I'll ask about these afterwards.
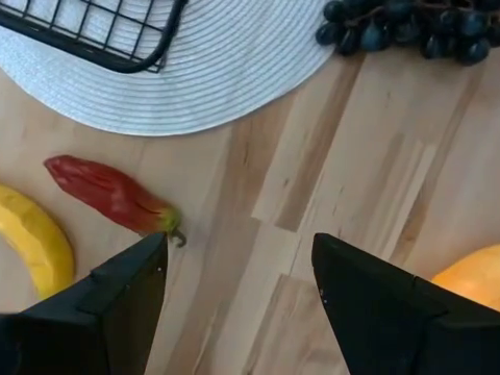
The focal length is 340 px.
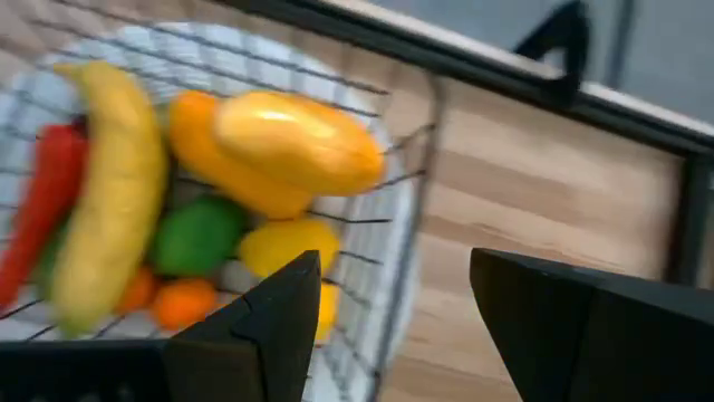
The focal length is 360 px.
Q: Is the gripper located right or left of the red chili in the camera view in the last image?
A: right
